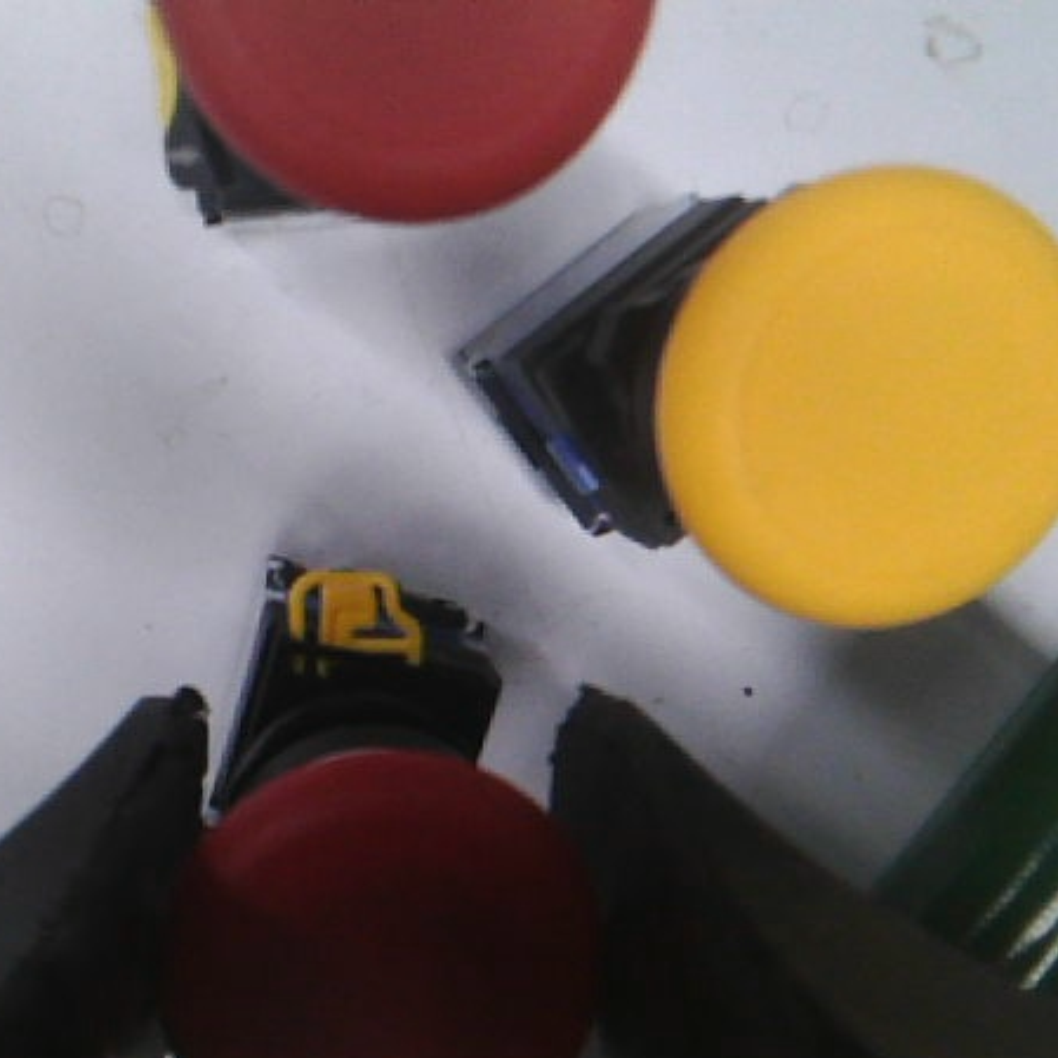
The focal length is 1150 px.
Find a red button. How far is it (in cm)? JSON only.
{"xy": [378, 107], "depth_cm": 8.5}
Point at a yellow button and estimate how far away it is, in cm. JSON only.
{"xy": [882, 366], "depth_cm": 9.5}
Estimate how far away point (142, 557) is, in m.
0.166
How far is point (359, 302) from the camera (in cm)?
16.4
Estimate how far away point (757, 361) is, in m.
0.093
